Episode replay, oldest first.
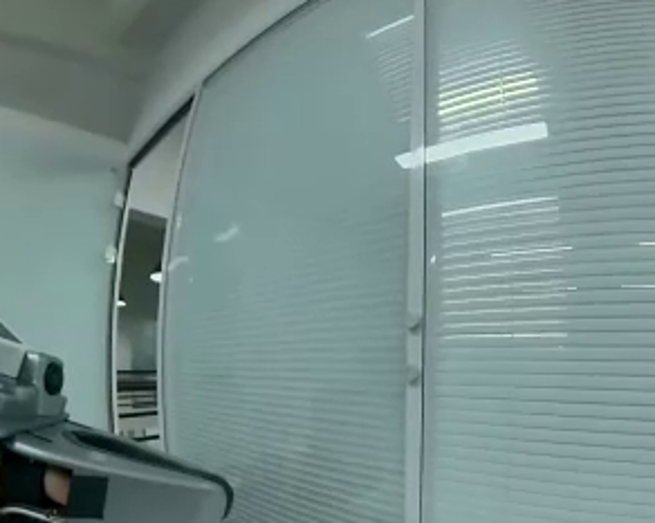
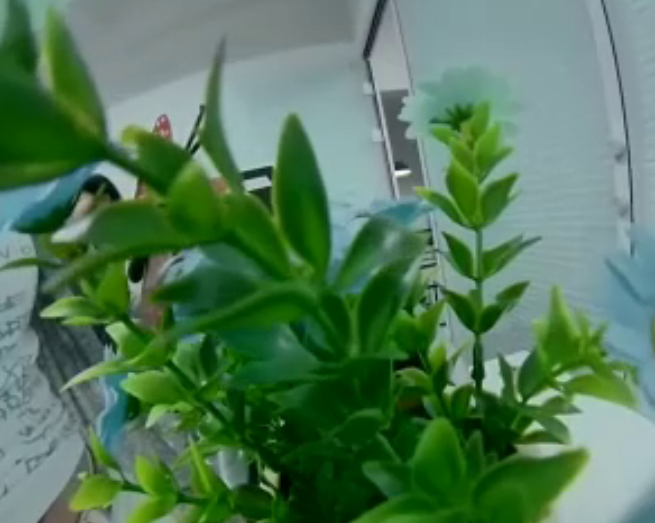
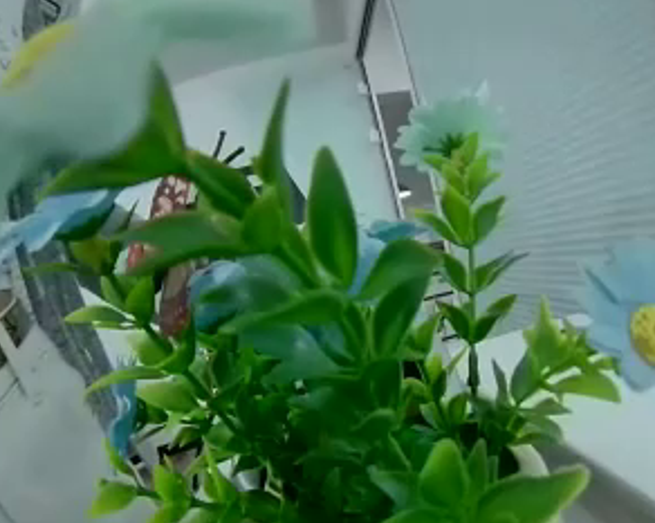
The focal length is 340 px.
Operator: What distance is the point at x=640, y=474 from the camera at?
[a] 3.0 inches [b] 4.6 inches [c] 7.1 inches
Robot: b
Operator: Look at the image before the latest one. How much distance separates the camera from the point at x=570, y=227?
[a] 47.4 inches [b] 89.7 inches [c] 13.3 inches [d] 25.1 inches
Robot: d
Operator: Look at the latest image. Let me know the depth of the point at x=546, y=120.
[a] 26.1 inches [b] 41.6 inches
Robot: a
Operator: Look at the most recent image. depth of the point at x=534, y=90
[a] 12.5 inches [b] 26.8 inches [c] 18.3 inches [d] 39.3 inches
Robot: b
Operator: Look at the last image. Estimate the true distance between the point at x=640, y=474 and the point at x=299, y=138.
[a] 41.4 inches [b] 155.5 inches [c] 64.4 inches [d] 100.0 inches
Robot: d
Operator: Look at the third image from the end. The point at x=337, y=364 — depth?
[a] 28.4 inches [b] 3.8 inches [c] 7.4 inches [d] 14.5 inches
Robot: a
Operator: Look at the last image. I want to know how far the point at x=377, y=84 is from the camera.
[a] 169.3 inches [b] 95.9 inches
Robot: b
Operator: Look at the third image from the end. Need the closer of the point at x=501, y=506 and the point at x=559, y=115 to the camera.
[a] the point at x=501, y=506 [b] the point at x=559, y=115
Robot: a
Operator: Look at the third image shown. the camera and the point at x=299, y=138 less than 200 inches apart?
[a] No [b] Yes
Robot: b
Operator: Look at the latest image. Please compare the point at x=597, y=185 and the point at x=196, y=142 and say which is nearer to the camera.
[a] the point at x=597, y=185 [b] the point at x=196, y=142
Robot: a
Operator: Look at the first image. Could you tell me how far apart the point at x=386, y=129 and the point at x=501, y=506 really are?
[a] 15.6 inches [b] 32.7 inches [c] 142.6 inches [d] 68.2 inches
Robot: b
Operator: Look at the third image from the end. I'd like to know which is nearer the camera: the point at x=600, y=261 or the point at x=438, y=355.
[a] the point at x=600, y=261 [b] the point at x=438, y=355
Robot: a
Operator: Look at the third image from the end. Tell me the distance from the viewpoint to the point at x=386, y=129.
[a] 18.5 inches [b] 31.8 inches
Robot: b
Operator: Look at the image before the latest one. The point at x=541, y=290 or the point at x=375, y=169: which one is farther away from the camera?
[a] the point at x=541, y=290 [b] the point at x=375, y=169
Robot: b
